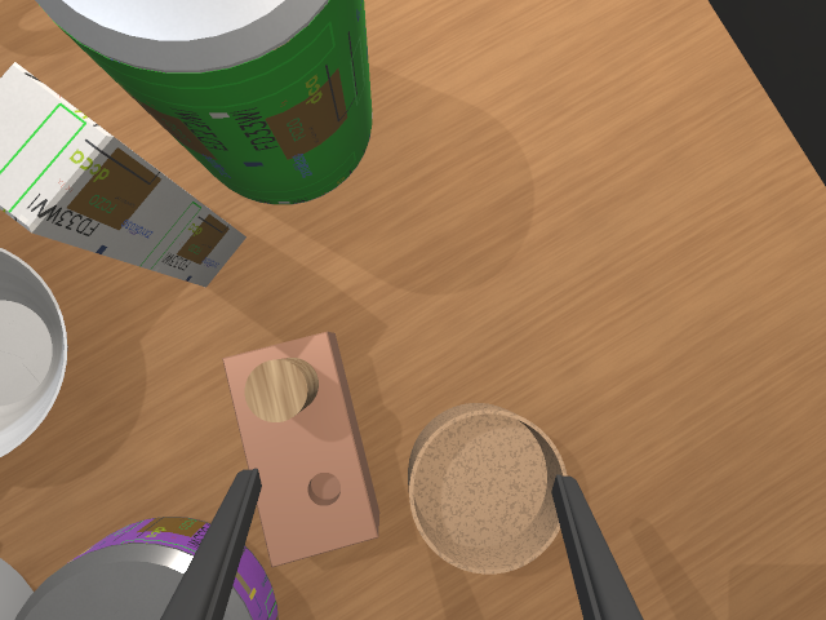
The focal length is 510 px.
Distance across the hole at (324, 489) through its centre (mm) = 12
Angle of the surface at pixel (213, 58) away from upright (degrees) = 45
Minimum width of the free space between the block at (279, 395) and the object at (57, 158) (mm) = 32
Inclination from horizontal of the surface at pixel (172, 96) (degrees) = 90
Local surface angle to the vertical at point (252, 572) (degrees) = 0
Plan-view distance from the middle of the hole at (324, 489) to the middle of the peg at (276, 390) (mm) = 38
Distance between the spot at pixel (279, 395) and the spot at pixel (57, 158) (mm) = 83
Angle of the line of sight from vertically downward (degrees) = 5
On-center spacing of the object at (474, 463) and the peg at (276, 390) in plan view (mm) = 80
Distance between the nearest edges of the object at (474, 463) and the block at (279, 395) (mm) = 13
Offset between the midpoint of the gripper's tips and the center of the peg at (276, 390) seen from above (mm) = 43
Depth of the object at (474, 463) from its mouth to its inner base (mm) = 20
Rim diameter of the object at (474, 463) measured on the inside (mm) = 55
